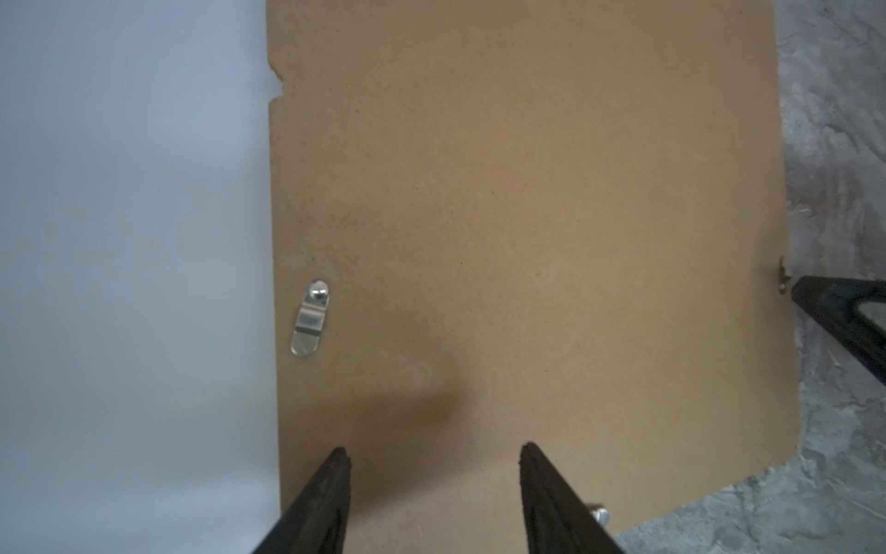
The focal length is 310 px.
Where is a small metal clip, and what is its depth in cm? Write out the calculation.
Position in the image: (312, 312)
Edge pixels: (301, 356), (320, 280)
Size in pixels = sqrt((320 - 301)^2 + (356 - 280)^2) = 78 px
True size: about 2.6 cm
Distance from the camera = focal length * true size / size in pixels = 310 * 2.6 / 78 = 10.3 cm
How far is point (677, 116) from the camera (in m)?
0.165
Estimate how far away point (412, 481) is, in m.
0.120
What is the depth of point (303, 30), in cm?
10.6
